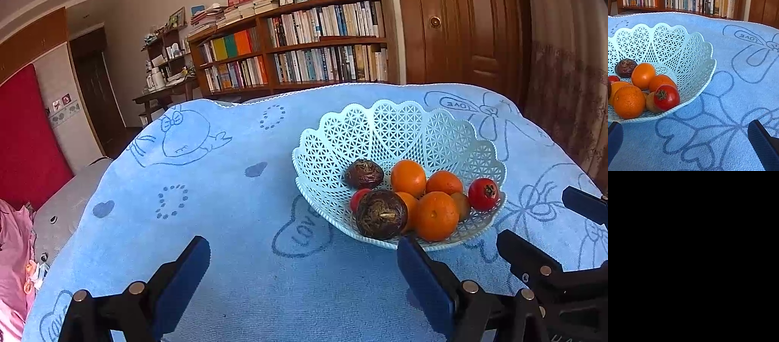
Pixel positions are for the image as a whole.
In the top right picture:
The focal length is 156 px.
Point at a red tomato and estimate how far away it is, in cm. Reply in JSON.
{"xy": [666, 97], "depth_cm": 14.9}
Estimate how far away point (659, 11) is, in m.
1.510
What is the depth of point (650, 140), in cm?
16.9
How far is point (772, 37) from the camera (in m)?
0.392
